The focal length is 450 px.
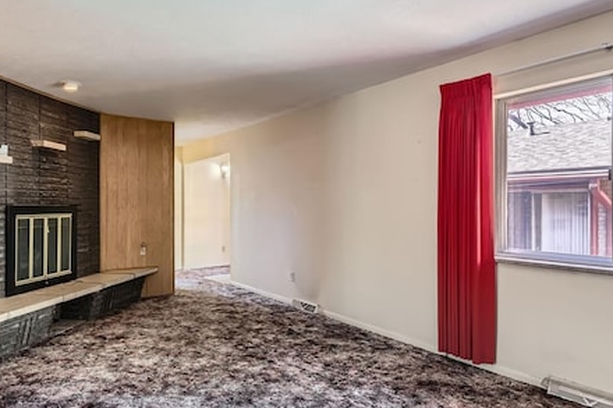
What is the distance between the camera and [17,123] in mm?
3853

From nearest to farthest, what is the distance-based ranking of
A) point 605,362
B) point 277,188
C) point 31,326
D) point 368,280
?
point 605,362, point 31,326, point 368,280, point 277,188

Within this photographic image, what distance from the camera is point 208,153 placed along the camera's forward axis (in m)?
7.28

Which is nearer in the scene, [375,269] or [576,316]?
[576,316]

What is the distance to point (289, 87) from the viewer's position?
4.23m

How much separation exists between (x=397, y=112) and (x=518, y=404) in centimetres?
244

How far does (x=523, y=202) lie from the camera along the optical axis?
331 cm

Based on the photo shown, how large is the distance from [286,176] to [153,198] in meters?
1.72

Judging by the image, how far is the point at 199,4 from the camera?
243 centimetres

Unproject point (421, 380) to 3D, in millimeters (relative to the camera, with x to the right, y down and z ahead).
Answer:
(776, 1208, 3066)

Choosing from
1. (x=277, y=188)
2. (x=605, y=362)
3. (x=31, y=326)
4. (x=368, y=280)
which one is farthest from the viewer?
(x=277, y=188)

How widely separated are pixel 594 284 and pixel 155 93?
388 centimetres

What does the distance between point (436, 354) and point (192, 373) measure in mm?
1913

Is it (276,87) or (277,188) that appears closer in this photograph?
(276,87)

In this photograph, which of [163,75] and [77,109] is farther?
[77,109]

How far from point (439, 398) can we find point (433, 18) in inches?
91.2

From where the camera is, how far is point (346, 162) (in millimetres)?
4588

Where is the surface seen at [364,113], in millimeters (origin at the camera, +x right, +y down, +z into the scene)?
(546, -871, 4378)

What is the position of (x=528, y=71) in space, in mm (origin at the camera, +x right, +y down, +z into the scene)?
(1498, -896, 3173)

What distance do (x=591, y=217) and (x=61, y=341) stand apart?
13.7 feet

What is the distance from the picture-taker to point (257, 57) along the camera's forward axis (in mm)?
3354

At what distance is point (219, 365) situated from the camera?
3.26 meters

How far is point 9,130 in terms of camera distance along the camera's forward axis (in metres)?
3.74
